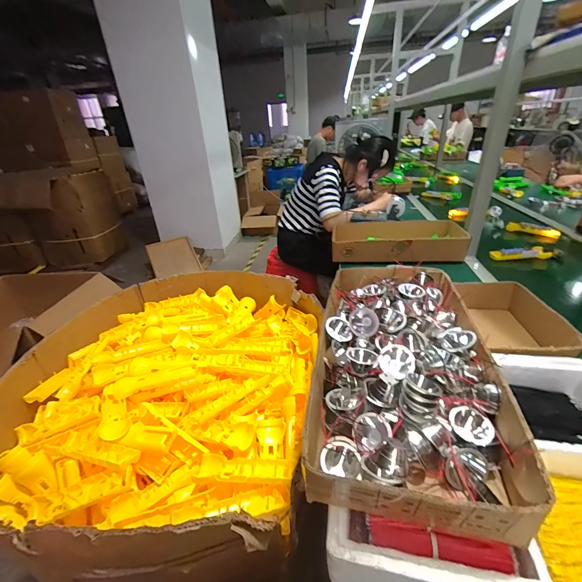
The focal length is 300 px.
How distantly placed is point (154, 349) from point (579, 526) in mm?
741

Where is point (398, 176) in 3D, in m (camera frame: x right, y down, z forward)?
(0.627, -0.669, 1.728)

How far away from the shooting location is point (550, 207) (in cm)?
135.8

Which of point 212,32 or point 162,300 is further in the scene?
point 212,32

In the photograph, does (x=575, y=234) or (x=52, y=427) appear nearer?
(x=52, y=427)

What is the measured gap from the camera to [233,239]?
2.752 m

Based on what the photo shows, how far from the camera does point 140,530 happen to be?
1.100ft

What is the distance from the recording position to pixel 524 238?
1.099m

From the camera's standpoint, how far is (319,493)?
306mm

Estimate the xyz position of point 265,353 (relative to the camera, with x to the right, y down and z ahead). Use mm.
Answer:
(-59, 143, 678)

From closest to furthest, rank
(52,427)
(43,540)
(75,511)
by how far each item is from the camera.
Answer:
(43,540), (75,511), (52,427)

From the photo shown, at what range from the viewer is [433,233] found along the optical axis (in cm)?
105.7

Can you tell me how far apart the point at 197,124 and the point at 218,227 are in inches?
30.30

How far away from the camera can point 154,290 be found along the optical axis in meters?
0.872

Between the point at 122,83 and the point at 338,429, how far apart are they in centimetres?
236.4

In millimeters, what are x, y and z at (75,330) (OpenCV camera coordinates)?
(-502, 91, 689)

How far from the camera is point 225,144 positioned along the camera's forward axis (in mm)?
2488

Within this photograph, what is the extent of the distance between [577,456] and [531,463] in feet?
0.507

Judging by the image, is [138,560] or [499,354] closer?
[138,560]

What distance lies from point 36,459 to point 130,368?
0.198 metres

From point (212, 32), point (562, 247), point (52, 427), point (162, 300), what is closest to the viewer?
point (52, 427)

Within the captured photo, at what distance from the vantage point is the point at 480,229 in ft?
2.957

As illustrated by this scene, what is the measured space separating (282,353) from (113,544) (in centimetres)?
42.7
